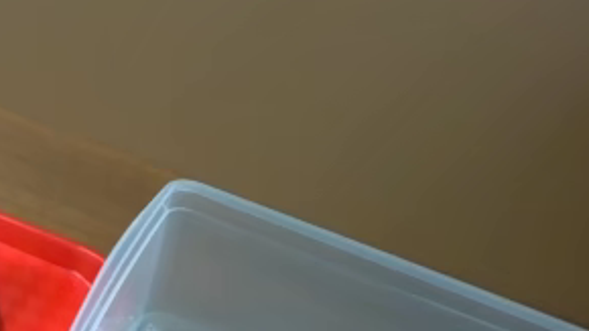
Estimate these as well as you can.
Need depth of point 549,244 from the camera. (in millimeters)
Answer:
Point 549,244 sits about 634 millimeters away.
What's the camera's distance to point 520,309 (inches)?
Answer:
15.4 inches, roughly.
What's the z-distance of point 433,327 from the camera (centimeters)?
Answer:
The depth is 38.9 centimeters.
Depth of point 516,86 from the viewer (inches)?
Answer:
Maybe 23.0 inches.
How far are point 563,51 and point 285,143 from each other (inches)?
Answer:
Roughly 9.3 inches.
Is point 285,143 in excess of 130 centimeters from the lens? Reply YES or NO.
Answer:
NO
